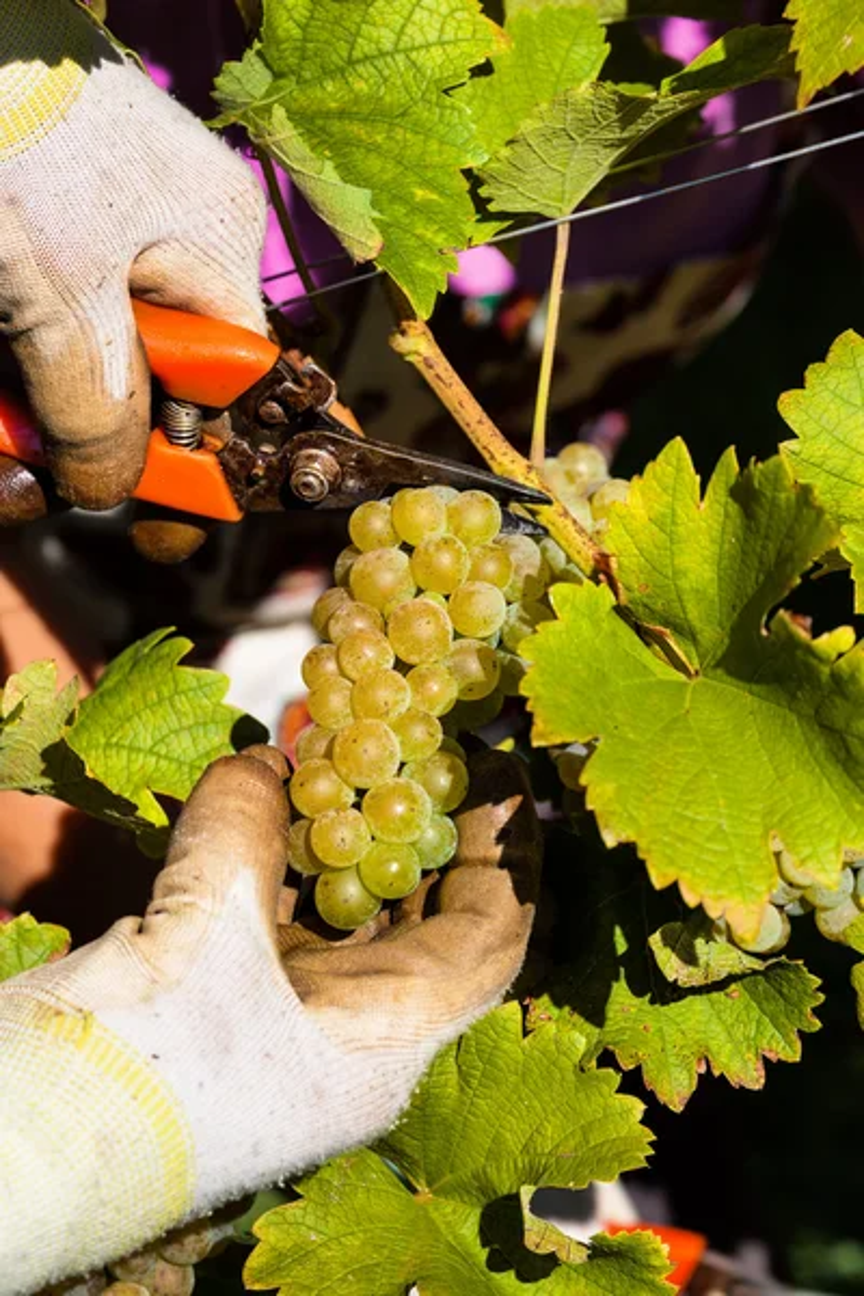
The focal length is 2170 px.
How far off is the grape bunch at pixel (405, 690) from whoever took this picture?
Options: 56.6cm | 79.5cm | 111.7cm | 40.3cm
56.6cm

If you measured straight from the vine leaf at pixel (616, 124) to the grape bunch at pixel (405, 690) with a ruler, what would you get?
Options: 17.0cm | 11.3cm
17.0cm

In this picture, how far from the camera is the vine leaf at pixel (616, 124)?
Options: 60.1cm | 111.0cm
60.1cm

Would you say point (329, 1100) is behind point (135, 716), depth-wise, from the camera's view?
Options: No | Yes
No

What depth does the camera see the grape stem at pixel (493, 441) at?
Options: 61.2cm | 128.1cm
61.2cm

